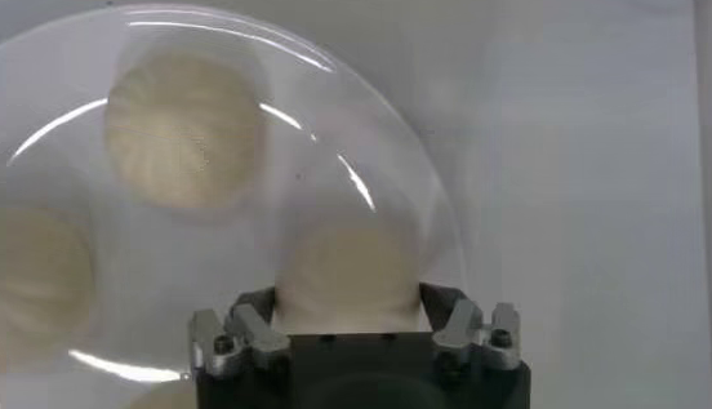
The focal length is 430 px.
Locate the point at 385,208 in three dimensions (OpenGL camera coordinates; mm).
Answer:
(17, -2, -254)

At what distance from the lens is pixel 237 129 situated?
0.221 m

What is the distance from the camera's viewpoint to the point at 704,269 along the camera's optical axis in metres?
0.297

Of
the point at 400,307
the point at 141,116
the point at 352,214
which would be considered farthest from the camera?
the point at 352,214

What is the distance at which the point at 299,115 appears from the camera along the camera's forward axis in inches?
9.81

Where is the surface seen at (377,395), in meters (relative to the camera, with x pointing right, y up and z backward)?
(0.007, -0.060, -0.134)

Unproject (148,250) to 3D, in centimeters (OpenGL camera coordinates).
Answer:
(-11.7, -2.6, -23.5)

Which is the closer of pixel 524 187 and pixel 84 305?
pixel 84 305

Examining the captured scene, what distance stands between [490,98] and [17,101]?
275mm

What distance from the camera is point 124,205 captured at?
234mm

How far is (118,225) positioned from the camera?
23.3cm

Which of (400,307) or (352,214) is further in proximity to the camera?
(352,214)

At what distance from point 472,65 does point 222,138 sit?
0.556 feet

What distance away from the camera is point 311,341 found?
6.73 inches

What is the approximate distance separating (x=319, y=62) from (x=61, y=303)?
0.591 ft

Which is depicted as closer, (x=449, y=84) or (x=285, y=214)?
(x=285, y=214)

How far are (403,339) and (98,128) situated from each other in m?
0.199

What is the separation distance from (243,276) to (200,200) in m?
0.051

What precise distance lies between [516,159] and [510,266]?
0.069m

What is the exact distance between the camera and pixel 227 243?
0.242 metres

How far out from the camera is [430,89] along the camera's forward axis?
0.275 metres

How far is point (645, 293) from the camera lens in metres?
0.288

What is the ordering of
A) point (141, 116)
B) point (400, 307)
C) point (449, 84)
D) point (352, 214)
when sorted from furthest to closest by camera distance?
point (449, 84) > point (352, 214) > point (400, 307) > point (141, 116)
